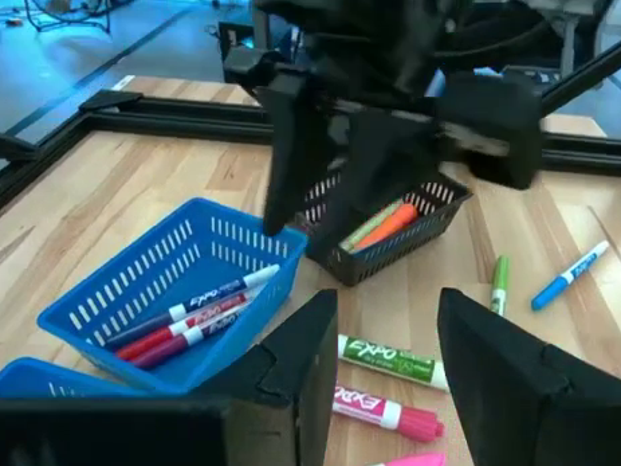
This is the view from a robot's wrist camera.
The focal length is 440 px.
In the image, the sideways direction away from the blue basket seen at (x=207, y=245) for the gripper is right.
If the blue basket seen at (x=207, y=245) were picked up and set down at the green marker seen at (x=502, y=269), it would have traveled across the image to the right.
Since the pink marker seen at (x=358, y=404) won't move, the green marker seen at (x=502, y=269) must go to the left in the image to meet it.
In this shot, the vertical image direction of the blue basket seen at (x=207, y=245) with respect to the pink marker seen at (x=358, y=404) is up.
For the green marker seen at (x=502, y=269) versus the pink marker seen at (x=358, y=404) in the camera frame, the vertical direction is up.
